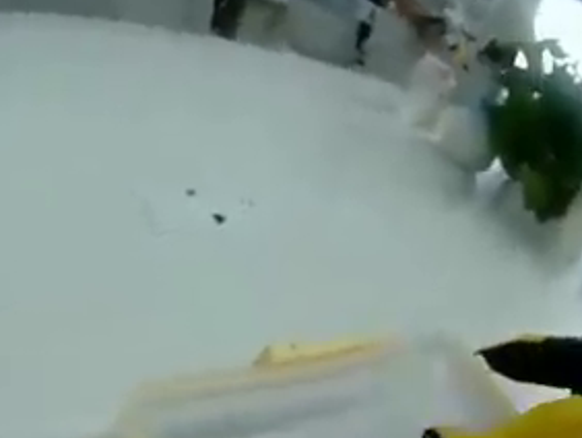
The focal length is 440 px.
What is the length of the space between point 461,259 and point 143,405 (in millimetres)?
376

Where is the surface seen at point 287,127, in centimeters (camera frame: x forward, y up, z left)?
(55.0, 11.6, 0.1)

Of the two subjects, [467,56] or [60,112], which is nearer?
[60,112]

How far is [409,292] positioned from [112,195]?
9.89 inches

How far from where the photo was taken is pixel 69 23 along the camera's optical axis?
2.083 feet

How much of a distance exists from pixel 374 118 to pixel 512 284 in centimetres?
40.1

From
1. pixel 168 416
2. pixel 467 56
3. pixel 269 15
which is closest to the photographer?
pixel 168 416

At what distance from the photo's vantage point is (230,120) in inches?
19.60

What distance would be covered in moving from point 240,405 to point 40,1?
78.4 cm

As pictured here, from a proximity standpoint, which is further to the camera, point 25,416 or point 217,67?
point 217,67

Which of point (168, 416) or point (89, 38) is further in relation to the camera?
point (89, 38)

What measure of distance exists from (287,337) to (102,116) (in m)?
0.284

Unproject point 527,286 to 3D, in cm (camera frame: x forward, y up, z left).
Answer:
(48.5, -7.6, -30.0)

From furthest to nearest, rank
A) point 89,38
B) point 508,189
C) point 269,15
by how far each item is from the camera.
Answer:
point 269,15, point 508,189, point 89,38

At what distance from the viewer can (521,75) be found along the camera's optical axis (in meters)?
0.578

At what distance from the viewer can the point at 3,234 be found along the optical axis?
225 mm

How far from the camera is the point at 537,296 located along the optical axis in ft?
1.567

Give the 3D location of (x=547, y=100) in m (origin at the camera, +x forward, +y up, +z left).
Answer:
(0.547, 0.171, -0.389)

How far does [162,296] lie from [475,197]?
56.3 cm

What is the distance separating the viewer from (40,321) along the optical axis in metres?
0.193

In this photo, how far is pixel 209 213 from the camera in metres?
0.330

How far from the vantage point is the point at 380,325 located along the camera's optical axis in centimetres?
30.8

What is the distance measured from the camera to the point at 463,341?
0.336 meters
